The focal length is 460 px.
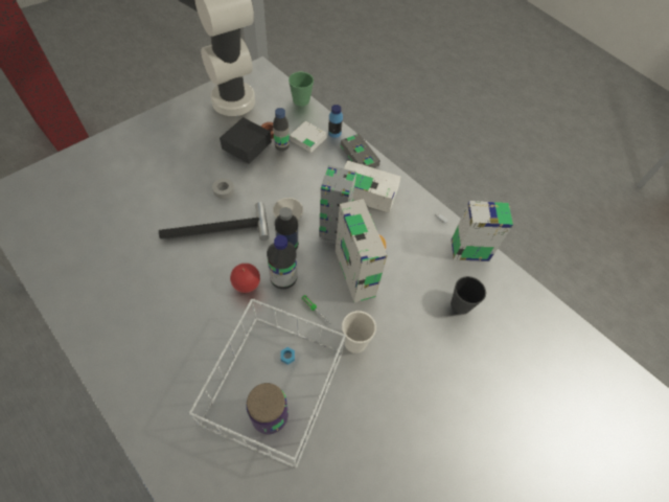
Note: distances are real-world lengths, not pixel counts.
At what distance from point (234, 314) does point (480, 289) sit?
1.942 ft

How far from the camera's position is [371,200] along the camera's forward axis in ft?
4.196

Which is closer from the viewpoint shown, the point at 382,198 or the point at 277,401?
the point at 277,401

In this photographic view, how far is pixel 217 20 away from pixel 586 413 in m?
1.275

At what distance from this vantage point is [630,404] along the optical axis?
104.4cm

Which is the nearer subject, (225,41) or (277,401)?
(277,401)

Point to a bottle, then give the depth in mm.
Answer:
(281, 130), 1334 mm

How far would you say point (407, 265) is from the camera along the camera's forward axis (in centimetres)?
121.0

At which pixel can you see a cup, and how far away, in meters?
[467, 293], 1.150 meters

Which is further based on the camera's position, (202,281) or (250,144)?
(250,144)

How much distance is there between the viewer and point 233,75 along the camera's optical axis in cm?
137.1

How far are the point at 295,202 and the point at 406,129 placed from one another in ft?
5.668

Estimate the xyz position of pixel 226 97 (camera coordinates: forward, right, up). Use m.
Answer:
(1.445, -0.338, 0.478)

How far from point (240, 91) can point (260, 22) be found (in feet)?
3.835

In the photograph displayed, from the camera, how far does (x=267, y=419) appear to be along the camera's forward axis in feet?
2.879

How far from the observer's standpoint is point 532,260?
2.338 m

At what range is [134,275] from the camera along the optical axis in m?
1.154

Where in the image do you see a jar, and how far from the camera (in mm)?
[267, 408], 889 mm

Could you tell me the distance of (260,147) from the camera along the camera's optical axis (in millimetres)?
1380

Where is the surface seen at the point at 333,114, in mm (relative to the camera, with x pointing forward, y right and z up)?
(1378, -2, 406)
